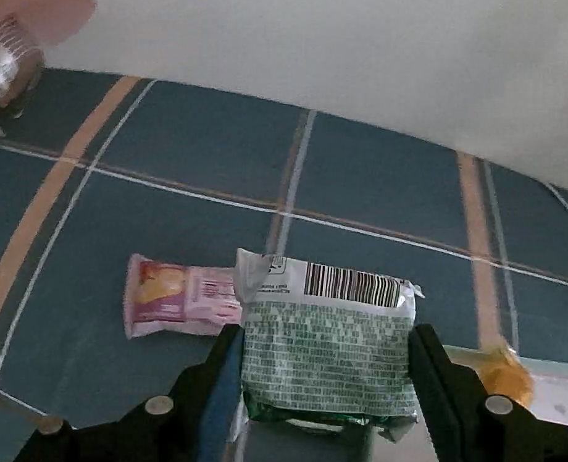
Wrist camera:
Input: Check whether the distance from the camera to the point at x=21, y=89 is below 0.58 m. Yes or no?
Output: yes
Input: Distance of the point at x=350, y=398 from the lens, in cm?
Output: ~11.6 cm
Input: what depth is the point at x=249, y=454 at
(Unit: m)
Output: ~0.233 m
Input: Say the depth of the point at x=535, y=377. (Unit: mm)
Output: ~282 mm
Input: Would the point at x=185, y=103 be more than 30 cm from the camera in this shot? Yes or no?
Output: yes
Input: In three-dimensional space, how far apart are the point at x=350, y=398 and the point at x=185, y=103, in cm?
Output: ~39.3 cm
